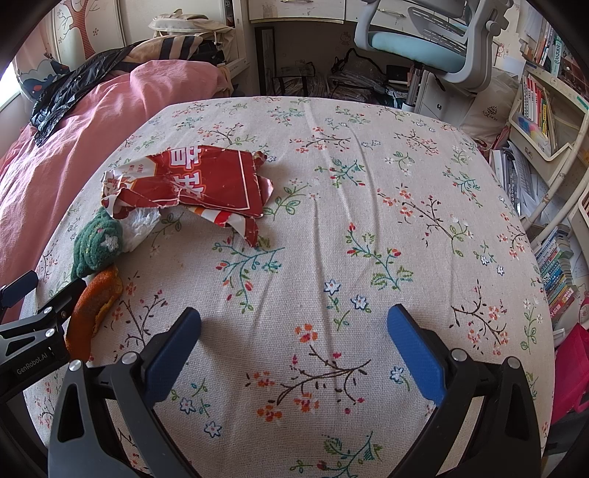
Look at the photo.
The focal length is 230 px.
the point at 173,361 further than 2 inches from cam
True or false?
true

Is the point at 441,109 less than 60 inches from the camera? True or false?
true

need distance the point at 173,361 to the point at 441,109
In inches, please.
approx. 44.8 inches

What distance separates the point at 426,73 from the camera? In inches, please.
approx. 24.8 inches

